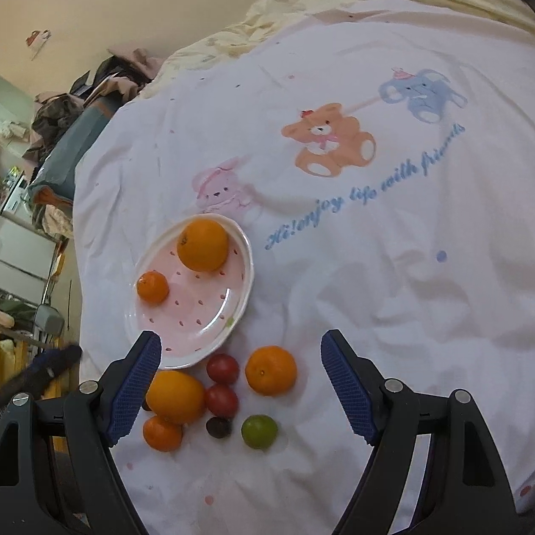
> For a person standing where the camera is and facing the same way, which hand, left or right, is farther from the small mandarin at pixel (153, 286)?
right
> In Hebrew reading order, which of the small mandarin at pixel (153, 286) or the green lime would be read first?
the green lime
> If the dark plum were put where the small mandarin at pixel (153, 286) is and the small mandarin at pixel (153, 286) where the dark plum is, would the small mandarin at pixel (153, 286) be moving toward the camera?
yes
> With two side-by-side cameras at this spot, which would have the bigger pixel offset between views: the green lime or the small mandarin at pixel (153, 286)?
the green lime
